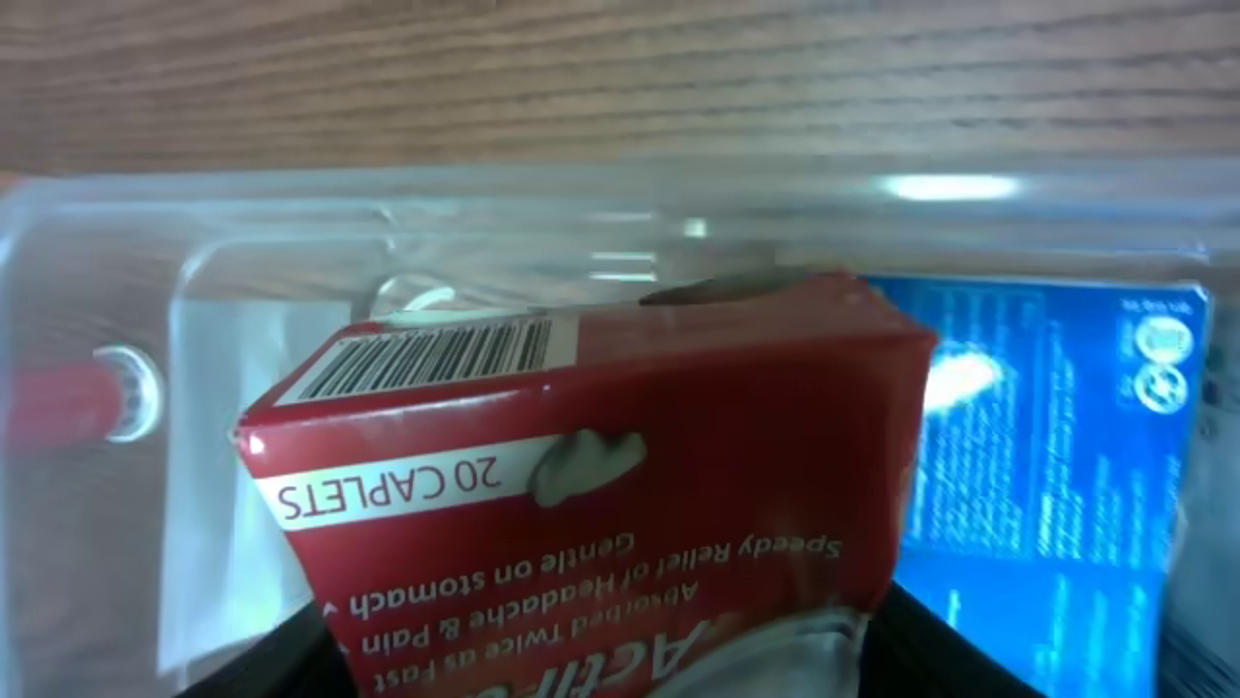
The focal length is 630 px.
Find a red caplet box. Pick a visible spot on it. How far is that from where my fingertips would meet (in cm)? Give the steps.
Where the fingertips would meet: pixel (613, 577), depth: about 9.5 cm
Red caplet box: pixel (620, 485), depth: about 6.4 cm
Forward = object depth - fingertip depth = 6.4 - 9.5 = -3.1 cm
Right of the fingertips: about 0.1 cm
Down from the fingertips: about -2.1 cm
Distance = sqrt(forward^2 + right^2 + down^2) = sqrt((-3.1)^2 + 0.1^2 + (-2.1)^2) = 3.7 cm
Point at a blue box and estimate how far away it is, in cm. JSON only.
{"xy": [1047, 446], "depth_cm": 12.7}
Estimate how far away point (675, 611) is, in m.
0.07
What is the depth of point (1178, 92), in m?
0.15
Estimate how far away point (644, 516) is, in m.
0.07
